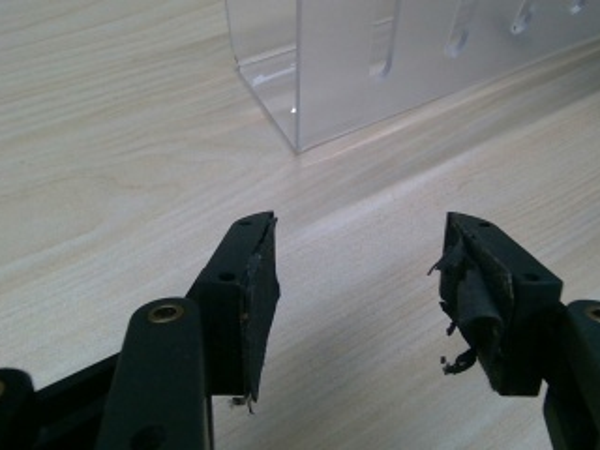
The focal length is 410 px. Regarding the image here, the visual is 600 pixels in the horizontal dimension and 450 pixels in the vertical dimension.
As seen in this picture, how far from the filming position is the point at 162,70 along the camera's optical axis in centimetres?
20.6

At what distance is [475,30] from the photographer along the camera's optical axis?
164mm

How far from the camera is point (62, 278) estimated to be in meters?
0.147

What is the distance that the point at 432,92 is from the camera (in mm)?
187

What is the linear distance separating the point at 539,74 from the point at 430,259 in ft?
0.443

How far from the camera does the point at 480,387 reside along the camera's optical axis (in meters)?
0.125

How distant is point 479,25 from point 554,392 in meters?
0.149

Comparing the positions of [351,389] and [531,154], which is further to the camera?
[531,154]

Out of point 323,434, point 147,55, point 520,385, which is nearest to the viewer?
point 520,385

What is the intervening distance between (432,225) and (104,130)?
0.483ft

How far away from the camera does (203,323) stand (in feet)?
0.249

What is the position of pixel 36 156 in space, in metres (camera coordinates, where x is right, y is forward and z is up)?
(-0.110, 0.177, 0.029)

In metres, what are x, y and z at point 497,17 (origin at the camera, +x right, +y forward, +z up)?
(0.083, 0.164, 0.087)

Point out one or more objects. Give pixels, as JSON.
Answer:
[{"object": "clear plastic rack", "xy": [370, 66]}]

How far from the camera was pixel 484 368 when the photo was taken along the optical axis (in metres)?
0.081

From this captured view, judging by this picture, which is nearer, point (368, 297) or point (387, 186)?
point (368, 297)

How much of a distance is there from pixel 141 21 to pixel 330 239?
169mm

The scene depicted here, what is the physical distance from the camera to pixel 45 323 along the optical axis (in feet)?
0.454
